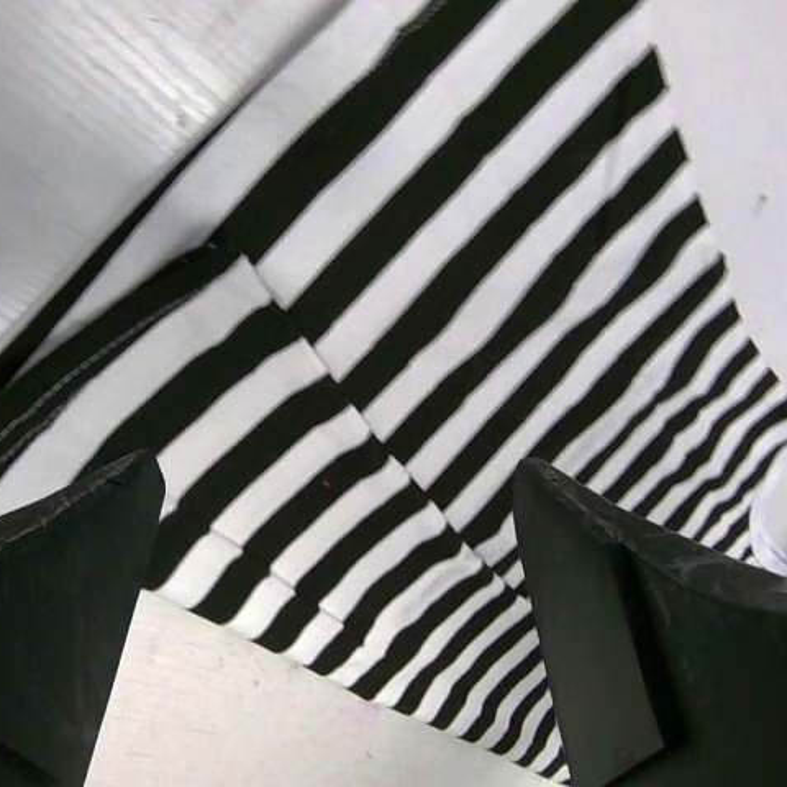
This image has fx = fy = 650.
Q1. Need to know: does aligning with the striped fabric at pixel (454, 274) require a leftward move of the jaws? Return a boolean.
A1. false

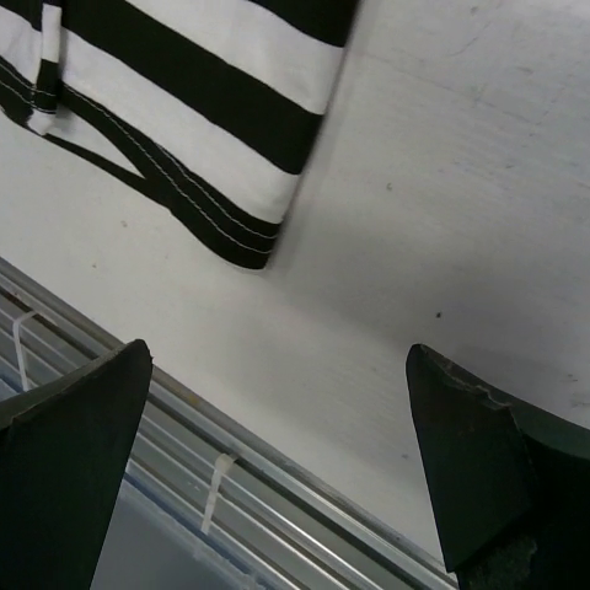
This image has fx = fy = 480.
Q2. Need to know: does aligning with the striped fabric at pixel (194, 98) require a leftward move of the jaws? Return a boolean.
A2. true

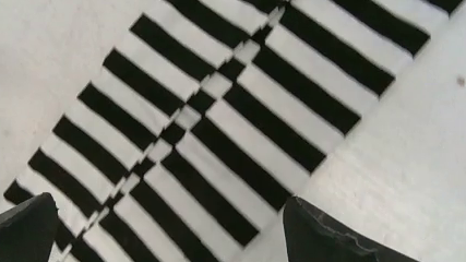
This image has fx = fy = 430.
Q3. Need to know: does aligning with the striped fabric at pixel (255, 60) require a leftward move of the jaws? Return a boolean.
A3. false

